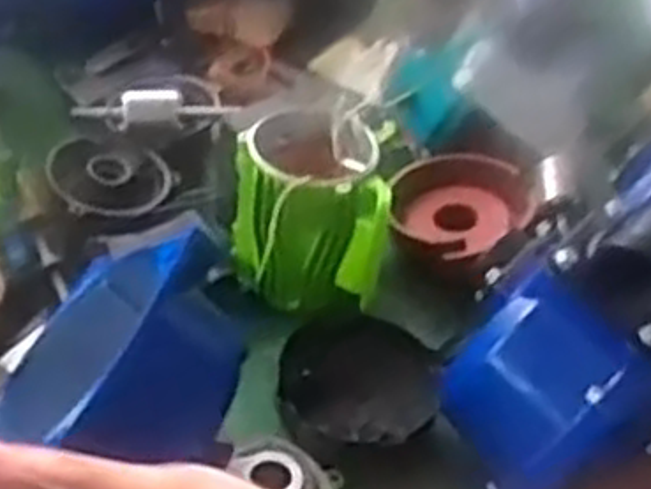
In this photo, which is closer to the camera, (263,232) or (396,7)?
(263,232)

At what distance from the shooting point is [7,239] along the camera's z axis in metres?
1.08

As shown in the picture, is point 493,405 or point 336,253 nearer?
point 493,405

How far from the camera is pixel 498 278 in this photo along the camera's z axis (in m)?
0.92

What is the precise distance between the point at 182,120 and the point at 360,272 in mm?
258

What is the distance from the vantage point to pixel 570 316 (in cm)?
87.8

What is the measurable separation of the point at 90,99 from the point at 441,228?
1.291 ft

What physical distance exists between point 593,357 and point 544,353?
0.128 feet

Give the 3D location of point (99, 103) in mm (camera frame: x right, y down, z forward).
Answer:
(-234, -146, 1237)

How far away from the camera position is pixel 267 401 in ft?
3.34

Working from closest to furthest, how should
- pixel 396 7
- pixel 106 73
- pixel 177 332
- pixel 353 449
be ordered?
pixel 177 332 < pixel 353 449 < pixel 106 73 < pixel 396 7

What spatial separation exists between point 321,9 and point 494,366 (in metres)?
0.74

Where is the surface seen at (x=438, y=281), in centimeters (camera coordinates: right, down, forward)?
(11.2, 3.7, 119.2)

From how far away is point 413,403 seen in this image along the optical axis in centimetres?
103.8

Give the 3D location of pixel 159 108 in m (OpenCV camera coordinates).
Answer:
(-0.168, -0.138, 1.212)

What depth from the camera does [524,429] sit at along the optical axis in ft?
3.00

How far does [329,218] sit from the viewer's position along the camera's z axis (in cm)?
106.6

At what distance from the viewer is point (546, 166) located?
1328 millimetres

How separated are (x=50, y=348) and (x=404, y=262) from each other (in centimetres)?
39.0

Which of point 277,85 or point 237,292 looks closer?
point 237,292

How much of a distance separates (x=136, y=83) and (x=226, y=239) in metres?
0.21

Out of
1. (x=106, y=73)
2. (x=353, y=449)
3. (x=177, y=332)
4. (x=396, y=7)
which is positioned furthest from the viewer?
(x=396, y=7)

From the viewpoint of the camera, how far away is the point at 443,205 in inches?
50.65
